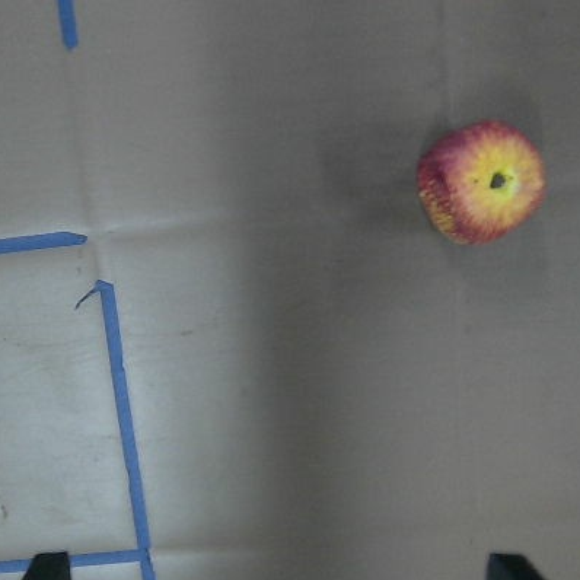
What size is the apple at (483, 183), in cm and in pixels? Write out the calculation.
Physical size: about 6.5 cm
Opposite edges: (457, 132), (508, 232)
Apparent size = sqrt((508 - 457)^2 + (232 - 132)^2) = 112 px
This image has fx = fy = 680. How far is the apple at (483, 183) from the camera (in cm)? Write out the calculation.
Distance = focal length * physical size / apparent size = 680 * 6.5 / 112 = 39.5 cm
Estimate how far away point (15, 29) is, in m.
0.43
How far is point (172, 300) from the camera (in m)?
0.47
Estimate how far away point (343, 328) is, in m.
0.47
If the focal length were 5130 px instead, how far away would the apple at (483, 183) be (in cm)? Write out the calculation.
Distance = focal length * physical size / apparent size = 5130 * 6.5 / 112 = 297.7 cm
